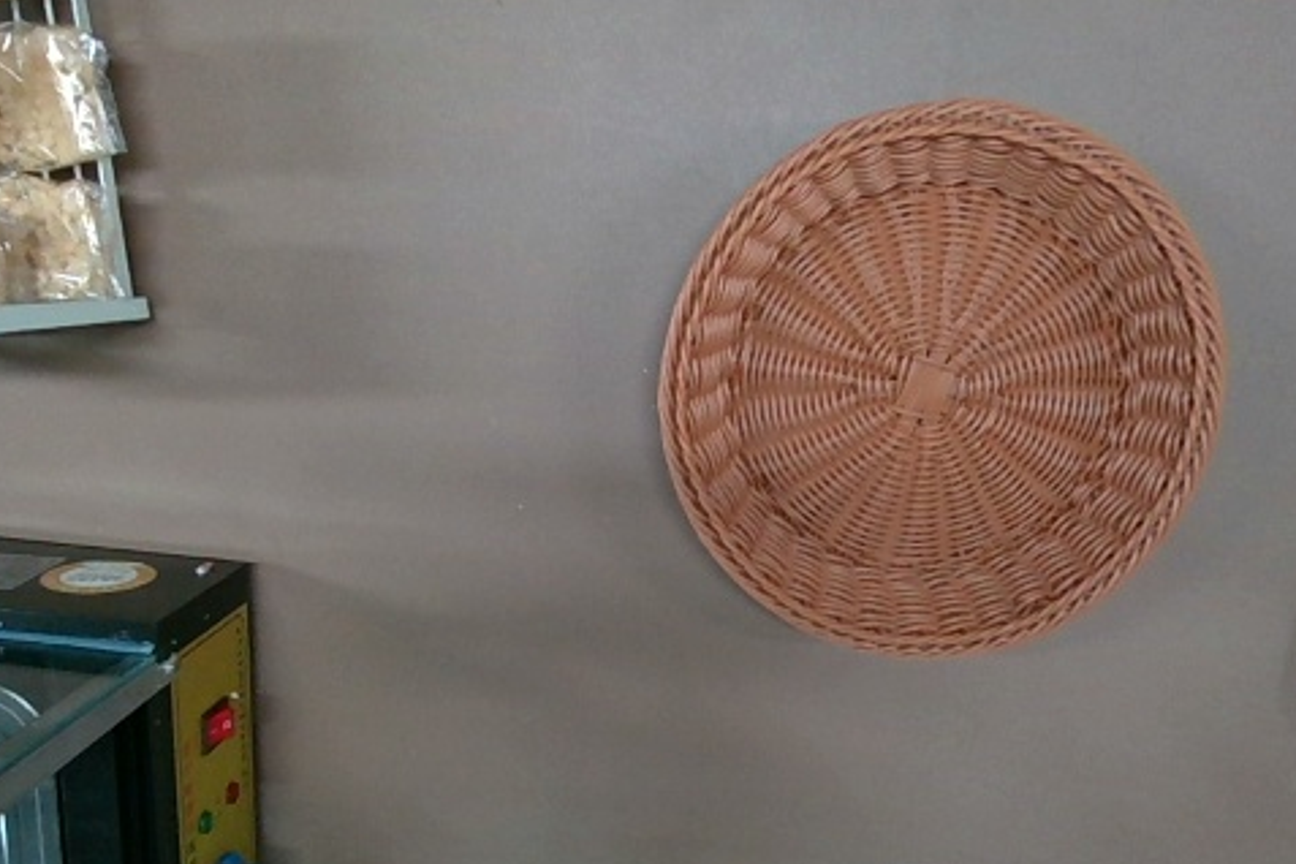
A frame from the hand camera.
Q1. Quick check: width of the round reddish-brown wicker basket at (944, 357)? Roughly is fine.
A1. 11 inches.

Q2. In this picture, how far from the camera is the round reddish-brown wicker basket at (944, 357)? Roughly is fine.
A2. 23 inches.

